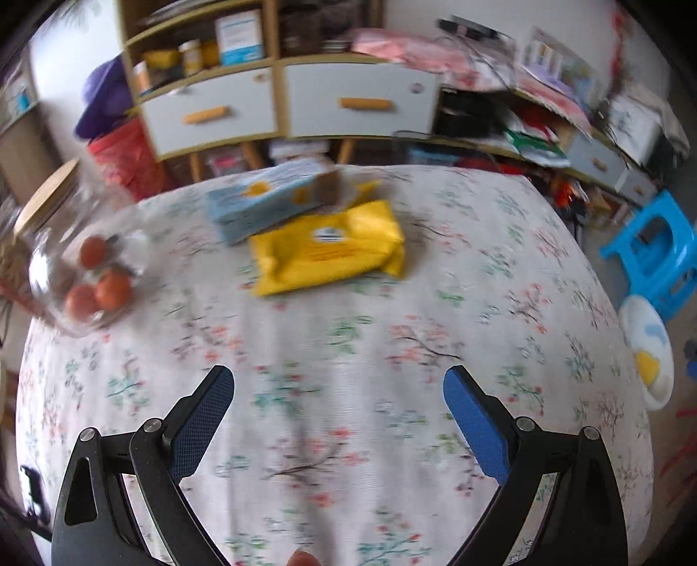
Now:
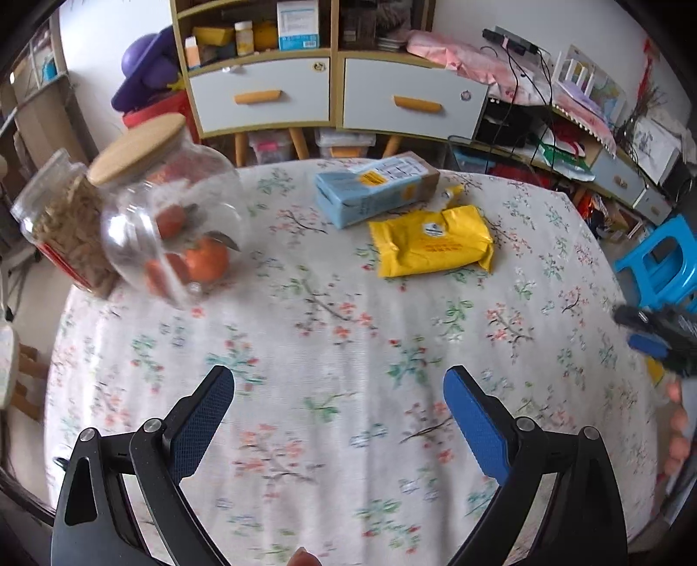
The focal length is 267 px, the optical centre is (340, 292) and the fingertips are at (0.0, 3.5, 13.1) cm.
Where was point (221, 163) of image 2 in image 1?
[125, 197]
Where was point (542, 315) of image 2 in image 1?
[477, 325]
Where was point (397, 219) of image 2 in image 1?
[282, 229]
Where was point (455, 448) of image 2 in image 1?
[339, 491]
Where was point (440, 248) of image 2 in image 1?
[331, 256]
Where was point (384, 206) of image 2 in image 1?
[275, 215]
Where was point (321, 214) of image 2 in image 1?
[216, 232]
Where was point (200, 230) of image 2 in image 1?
[115, 259]
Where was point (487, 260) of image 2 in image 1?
[396, 264]
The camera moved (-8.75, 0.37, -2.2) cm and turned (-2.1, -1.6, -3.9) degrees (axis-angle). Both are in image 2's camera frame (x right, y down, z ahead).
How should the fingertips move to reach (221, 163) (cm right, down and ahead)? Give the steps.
Match in image 1: (125, 197)
Lens distortion: too large to triangulate
Estimated depth: about 17.8 cm
Right of the camera: about -9.4 cm
Down from the camera: about -10.2 cm
Offset = (right, down, depth) - fingertips = (-9.4, -10.2, 17.8) - (0.0, 3.5, 13.1) = (-9.4, -13.7, 4.7) cm
Between the fingers? no
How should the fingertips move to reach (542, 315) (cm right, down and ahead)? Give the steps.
Match in image 1: (477, 325)
Lens distortion: too large to triangulate
Estimated depth: about 20.6 cm
Right of the camera: about 19.7 cm
Down from the camera: about 2.3 cm
Offset = (right, down, depth) - fingertips = (19.7, 2.3, 20.6) - (0.0, 3.5, 13.1) = (19.7, -1.2, 7.5) cm
Between the fingers? no
